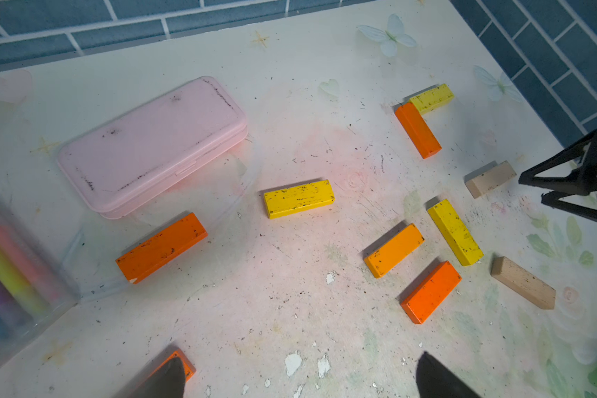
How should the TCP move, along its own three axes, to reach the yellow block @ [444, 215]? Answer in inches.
8.0 inches right, 2.1 inches down, 9.5 inches forward.

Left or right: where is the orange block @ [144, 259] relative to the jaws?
Left.

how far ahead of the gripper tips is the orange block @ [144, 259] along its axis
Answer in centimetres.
14.5 centimetres.

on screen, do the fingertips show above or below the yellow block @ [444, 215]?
Below.

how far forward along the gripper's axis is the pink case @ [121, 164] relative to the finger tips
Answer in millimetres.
193 millimetres.

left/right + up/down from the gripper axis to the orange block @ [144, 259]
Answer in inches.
6.5 inches left, 2.2 inches down.

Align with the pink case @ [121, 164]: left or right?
Left.

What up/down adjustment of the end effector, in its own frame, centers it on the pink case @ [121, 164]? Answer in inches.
1.0 inches up.

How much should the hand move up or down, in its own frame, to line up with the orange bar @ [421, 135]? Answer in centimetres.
3.8 centimetres up.

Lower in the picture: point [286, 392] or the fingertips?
Point [286, 392].

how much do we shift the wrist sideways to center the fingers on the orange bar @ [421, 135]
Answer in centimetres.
18.7 centimetres right.

